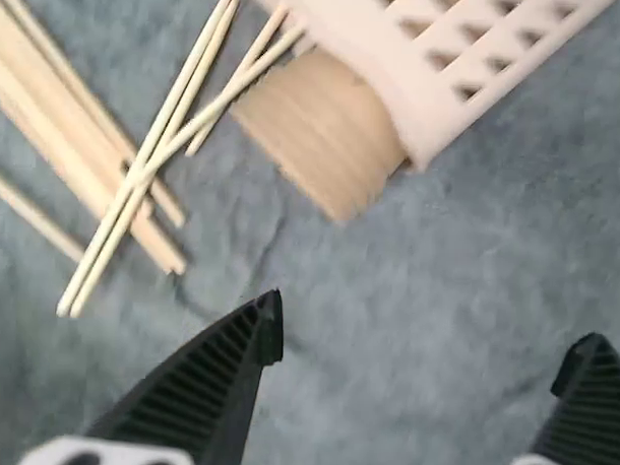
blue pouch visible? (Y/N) N
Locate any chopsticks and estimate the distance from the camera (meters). (135, 173), 0.247 meters
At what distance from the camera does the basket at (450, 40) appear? 0.168 meters
